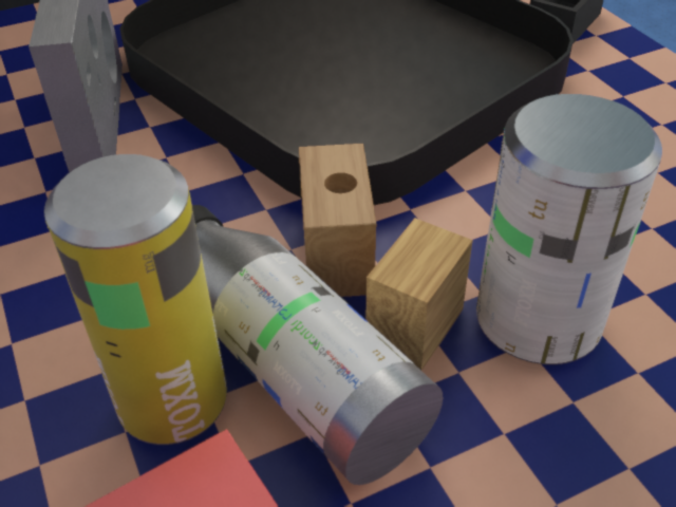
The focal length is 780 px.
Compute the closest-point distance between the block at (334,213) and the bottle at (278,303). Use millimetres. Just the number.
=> 6
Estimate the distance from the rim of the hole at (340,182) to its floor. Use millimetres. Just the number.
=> 12
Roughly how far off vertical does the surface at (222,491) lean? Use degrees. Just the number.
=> 90
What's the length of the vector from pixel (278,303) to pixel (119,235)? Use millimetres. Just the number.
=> 99
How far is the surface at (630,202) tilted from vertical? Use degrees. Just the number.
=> 0
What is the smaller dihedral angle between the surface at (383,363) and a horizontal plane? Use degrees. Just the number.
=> 15
